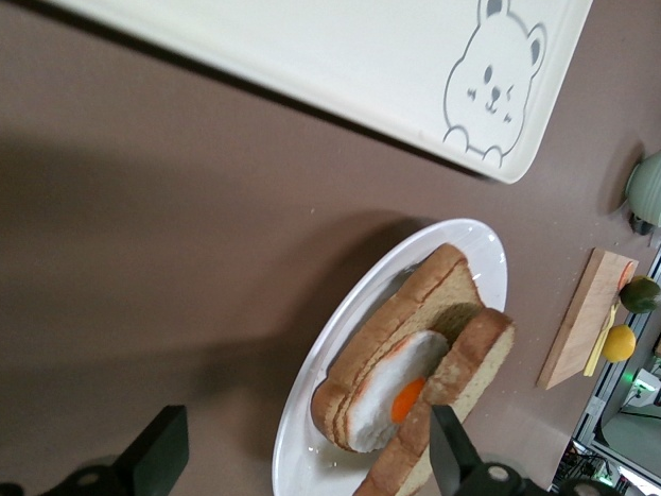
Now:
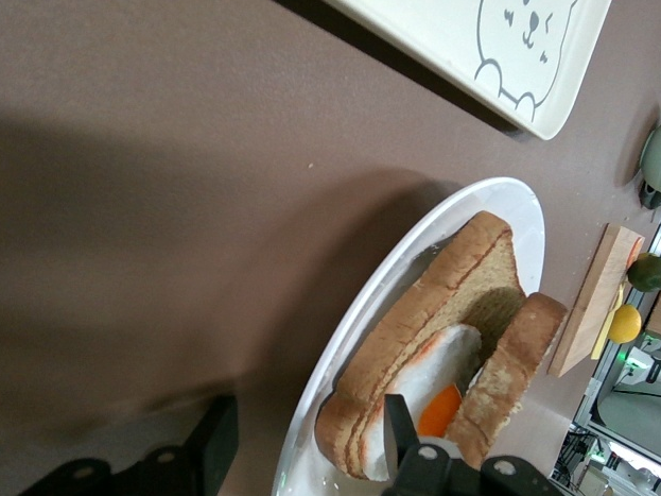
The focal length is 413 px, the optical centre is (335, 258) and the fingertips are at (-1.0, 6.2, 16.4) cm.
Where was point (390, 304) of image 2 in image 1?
[372, 312]
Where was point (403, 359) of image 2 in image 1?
[380, 355]
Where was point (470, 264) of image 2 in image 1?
[433, 284]
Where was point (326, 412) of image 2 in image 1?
[319, 393]
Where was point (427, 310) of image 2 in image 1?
[399, 318]
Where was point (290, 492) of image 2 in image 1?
[288, 455]
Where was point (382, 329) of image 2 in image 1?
[365, 331]
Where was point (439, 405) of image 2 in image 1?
[409, 392]
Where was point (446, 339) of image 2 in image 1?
[414, 341]
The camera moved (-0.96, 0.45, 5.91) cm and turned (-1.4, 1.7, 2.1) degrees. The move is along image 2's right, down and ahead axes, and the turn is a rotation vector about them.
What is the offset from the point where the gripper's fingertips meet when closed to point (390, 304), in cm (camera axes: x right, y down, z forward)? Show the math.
In image 1: (372, 312)
Lens distortion: small
Without the rotation = (372, 312) rotated by (1.4, -1.7, -2.1) degrees = (361, 300)
Disparity in x = 361 - 390 = -29 px
Pixels from centre = 361 - 335 = 26 px
Depth = (focal length * move right - pixels from centre * move ahead) / disparity = (413 * (-0.96) - 26 * 5.91) / (-29) = (-396.48 - 153.66) / (-29) = -550.14 / (-29) = 19.0 cm
Right of the camera = (x - centre x) * depth / focal length = (390 - 335) * 19.0 / 413 = 2.5 cm
Down from the camera = (y - centre y) * depth / focal length = (304 - 258) * 19.0 / 413 = 2.1 cm
From the fingertips = (right, down, depth) - fingertips = (2.5, 2.1, 19.0) - (-1.0, 6.2, 16.4) = (3.5, -4.1, 2.6) cm
Between the fingers? no
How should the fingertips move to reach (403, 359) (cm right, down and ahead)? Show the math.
In image 1: (380, 355)
Lens distortion: small
Without the rotation = (380, 355) rotated by (1.4, -1.7, -2.1) degrees = (371, 343)
Disparity in x = 371 - 403 = -32 px
Pixels from centre = 371 - 335 = 36 px
Depth = (focal length * move right - pixels from centre * move ahead) / disparity = (413 * (-0.96) - 36 * 5.91) / (-32) = (-396.48 - 212.76) / (-32) = -609.24 / (-32) = 19.0 cm
Right of the camera = (x - centre x) * depth / focal length = (403 - 335) * 19.0 / 413 = 3.1 cm
Down from the camera = (y - centre y) * depth / focal length = (359 - 258) * 19.0 / 413 = 4.6 cm
From the fingertips = (right, down, depth) - fingertips = (3.1, 4.6, 19.0) - (-1.0, 6.2, 16.4) = (4.1, -1.6, 2.6) cm
Between the fingers? no
